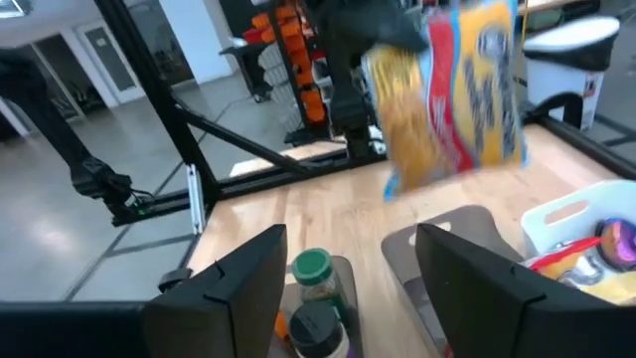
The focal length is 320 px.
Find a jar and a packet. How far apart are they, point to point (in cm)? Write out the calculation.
Jar: at (314, 272), depth ≈ 33.5 cm
Packet: at (442, 89), depth ≈ 22.5 cm
Difference in the image plane ≈ 18.4 cm
Depth difference = 33.5 - 22.5 = 11.0 cm
Straight-line distance = √(difference in the image plane² + depth difference²) = √(18.4² + 11.0²) = 21.4 cm
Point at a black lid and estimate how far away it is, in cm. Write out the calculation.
Position in the image: (314, 323)
Edge pixels: (292, 340), (338, 319)
Size in the image = √((338 - 292)² + (340 - 319)²) = 51 px
Real size ≈ 4.3 cm
Depth = focal length · real size / size in the image = 320 · 4.3 / 51 = 27.0 cm
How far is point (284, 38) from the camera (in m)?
2.485
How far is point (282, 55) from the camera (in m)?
2.550
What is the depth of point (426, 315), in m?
0.379
